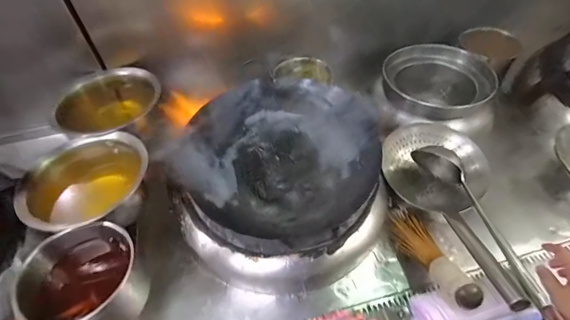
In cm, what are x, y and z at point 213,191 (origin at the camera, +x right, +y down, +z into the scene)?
(-15.6, 6.9, 71.4)

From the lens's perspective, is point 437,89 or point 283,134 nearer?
point 283,134

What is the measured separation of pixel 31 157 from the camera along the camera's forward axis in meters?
1.212

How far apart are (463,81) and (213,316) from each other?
984 mm

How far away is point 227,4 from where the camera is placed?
109.4 cm

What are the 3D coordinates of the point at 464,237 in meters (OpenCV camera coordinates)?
(0.371, 0.161, 0.676)

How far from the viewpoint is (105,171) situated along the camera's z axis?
2.816ft

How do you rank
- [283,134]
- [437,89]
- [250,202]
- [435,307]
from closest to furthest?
[435,307], [250,202], [283,134], [437,89]

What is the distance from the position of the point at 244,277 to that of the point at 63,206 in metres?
0.475

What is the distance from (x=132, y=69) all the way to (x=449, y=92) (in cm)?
100.0

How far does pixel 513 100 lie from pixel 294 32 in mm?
772

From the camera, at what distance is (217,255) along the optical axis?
706 millimetres

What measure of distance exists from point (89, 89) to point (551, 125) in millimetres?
1350

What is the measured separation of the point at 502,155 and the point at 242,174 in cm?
80.9

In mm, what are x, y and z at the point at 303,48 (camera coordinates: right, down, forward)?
(68, -417, 1220)

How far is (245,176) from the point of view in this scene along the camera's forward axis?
2.560ft

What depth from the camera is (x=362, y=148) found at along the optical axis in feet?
2.442

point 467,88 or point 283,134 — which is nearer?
point 283,134

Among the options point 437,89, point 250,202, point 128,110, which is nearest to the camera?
point 250,202

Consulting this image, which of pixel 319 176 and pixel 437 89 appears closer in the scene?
pixel 319 176

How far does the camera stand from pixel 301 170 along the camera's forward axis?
798mm

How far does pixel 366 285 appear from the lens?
0.735m

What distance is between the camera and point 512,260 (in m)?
0.608
